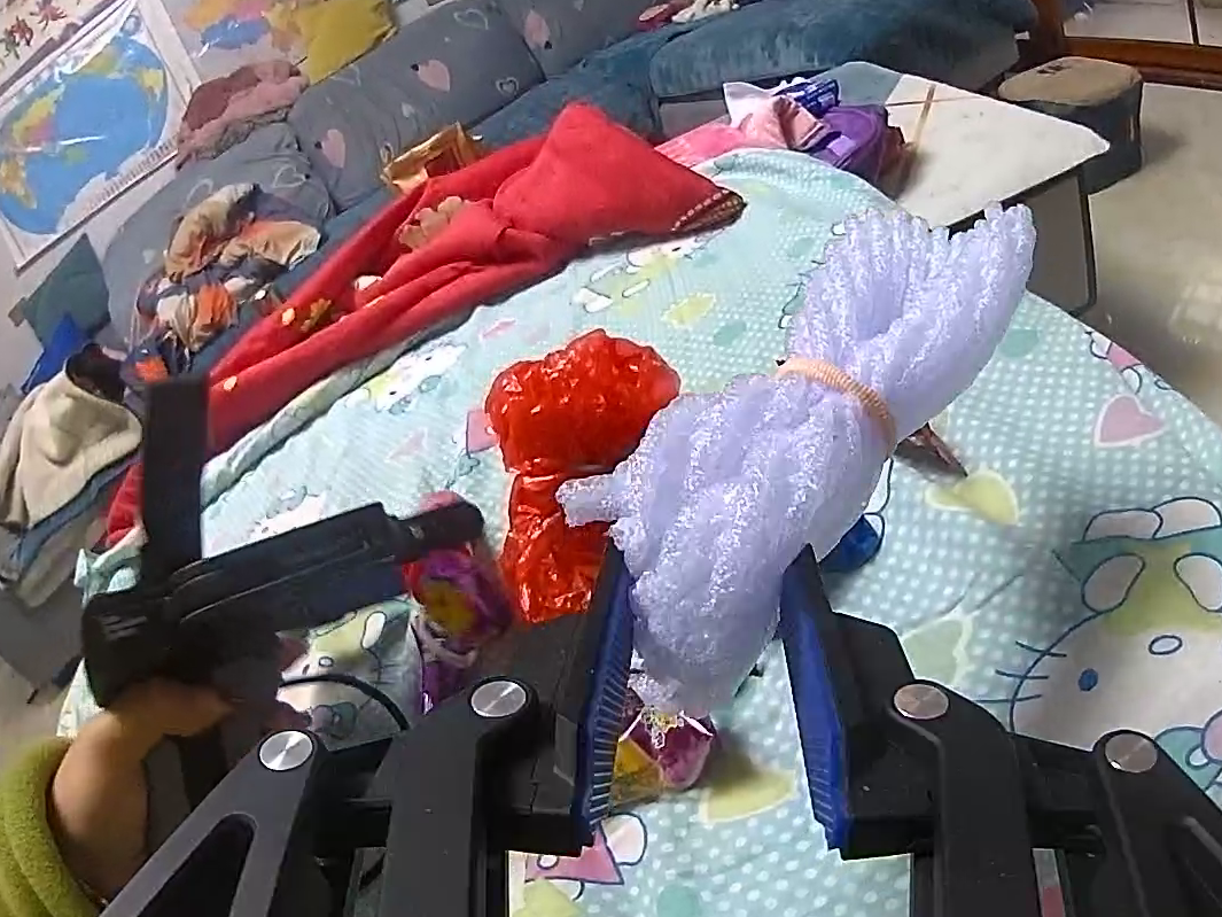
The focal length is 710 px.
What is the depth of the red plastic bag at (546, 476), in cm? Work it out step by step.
True size: about 10.5 cm
Opposite edges: (504, 576), (607, 335)
Apparent size = sqrt((607 - 504)^2 + (576 - 335)^2) = 262 px
Depth = focal length * true size / apparent size = 710 * 10.5 / 262 = 28.5 cm
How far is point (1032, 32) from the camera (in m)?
2.006
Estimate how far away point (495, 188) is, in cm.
68.0
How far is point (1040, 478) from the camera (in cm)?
24.4
